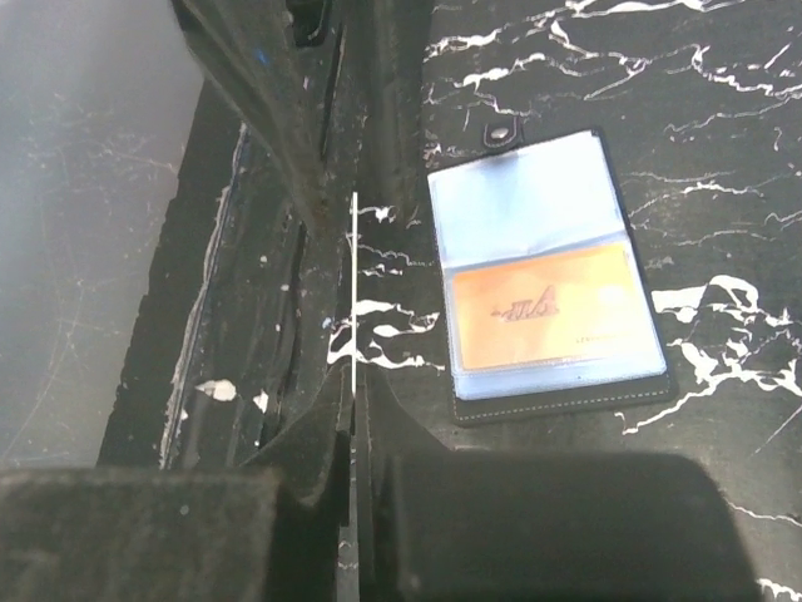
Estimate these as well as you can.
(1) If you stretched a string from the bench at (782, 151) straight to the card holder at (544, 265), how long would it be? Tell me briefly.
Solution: approx 128 millimetres
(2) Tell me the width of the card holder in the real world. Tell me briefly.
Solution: About 96 millimetres across.
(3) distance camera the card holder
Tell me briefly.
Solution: It's about 279 millimetres away.
